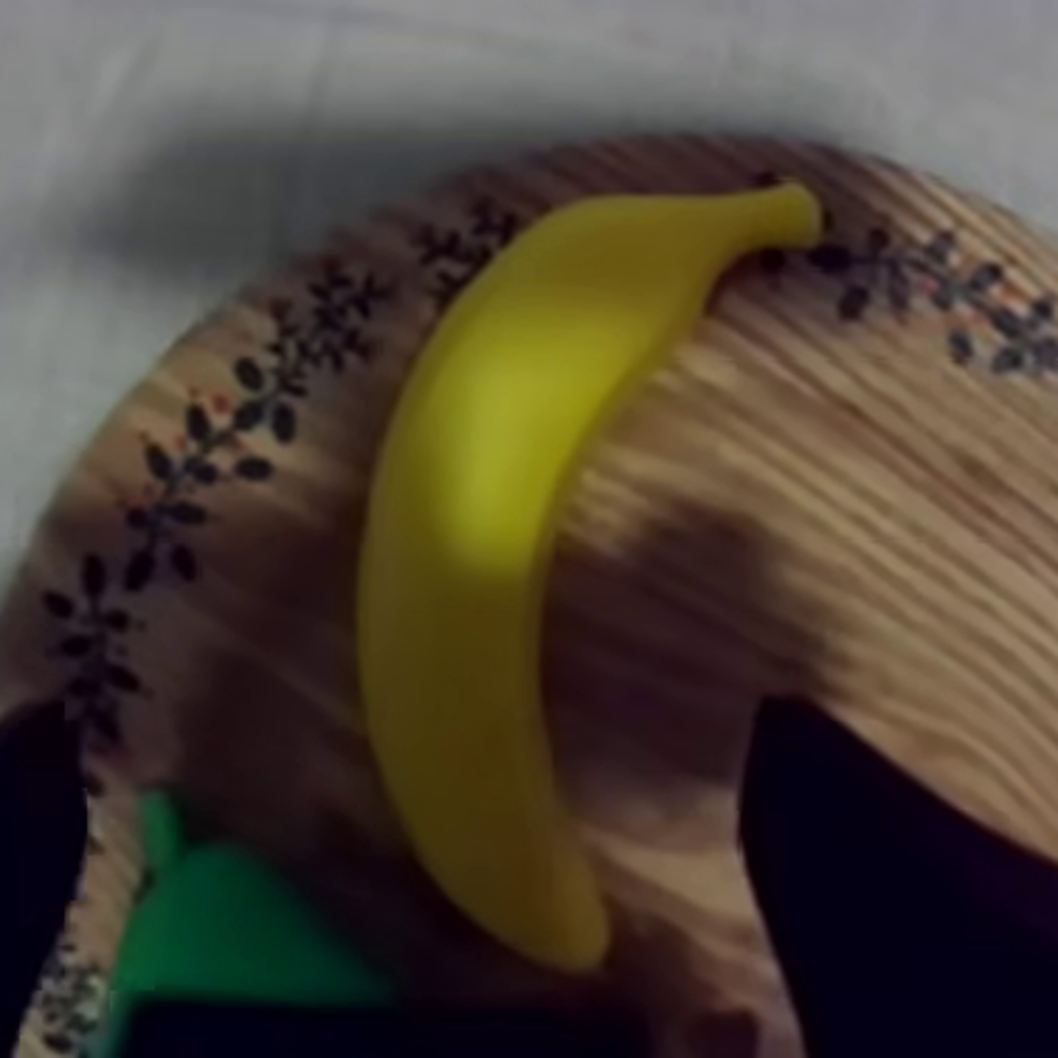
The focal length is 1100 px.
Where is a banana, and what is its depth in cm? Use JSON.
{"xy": [586, 299], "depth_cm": 17.3}
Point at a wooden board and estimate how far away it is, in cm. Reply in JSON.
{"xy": [932, 519], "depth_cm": 19.7}
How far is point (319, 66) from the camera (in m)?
0.213
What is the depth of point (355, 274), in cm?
20.3
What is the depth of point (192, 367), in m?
0.207
